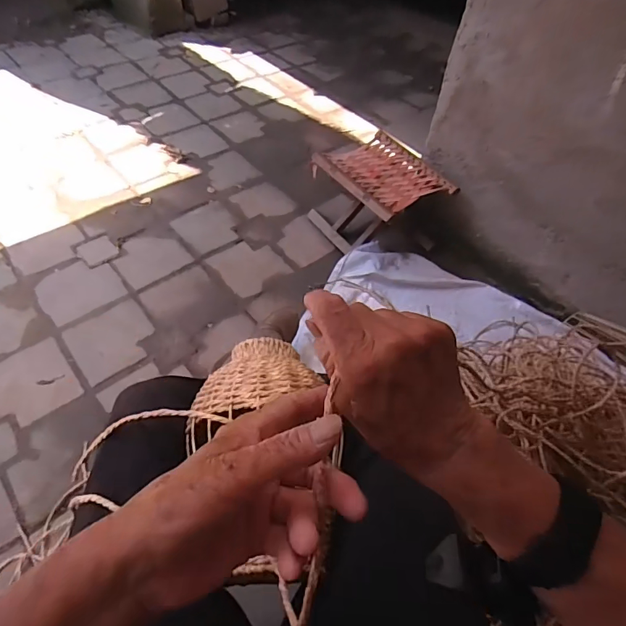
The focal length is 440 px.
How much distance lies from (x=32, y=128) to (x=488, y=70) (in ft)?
5.24

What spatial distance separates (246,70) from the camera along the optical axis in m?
2.10

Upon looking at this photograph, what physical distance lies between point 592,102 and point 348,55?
1.62 meters

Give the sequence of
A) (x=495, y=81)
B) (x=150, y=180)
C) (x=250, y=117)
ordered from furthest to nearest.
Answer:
(x=250, y=117) > (x=150, y=180) > (x=495, y=81)

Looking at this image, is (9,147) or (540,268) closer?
(540,268)

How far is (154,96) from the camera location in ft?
6.10

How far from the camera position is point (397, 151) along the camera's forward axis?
4.266 ft

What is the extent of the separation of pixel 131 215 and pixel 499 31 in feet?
3.62

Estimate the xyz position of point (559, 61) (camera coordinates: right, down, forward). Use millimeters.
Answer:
(507, -517, 901)

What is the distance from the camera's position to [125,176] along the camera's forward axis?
1.50 metres

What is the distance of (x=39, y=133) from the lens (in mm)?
1626

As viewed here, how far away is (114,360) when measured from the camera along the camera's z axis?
3.398 ft

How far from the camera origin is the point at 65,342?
3.451 ft

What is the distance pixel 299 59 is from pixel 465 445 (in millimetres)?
2393

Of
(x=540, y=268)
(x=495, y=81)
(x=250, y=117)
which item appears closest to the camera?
(x=495, y=81)

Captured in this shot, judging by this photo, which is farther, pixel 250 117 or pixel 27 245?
pixel 250 117

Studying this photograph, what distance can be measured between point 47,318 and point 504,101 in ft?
4.03

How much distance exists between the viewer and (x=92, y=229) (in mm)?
1325

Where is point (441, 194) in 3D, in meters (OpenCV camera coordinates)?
(0.371, -0.342, 1.263)

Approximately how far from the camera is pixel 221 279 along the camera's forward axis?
4.017ft

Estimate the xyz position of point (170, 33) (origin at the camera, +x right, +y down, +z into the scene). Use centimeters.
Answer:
(-74.1, -145.4, 228.2)

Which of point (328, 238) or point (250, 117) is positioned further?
point (250, 117)

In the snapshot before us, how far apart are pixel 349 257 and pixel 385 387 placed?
1044 millimetres
